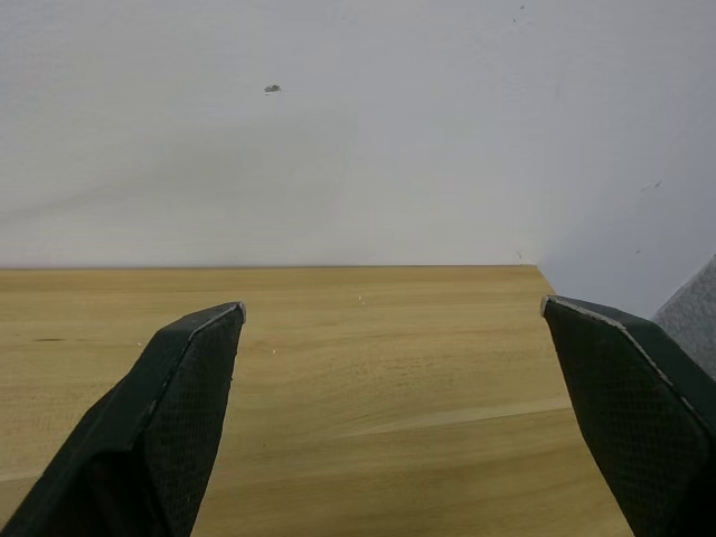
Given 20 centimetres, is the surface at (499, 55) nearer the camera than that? No
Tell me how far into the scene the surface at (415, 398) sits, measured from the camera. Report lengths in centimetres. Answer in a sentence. The distance between the lens and the surface at (415, 398) is 23.0 centimetres.
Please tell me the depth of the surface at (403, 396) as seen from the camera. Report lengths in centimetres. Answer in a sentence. From the lens, the surface at (403, 396) is about 22.9 centimetres away.
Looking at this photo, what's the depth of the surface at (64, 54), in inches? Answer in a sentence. Measured from the camera, the surface at (64, 54) is 8.3 inches away.
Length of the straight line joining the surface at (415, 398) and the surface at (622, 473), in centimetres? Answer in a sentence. Going straight from the surface at (415, 398) to the surface at (622, 473) covers 16.2 centimetres.
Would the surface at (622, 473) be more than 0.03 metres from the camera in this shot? Yes
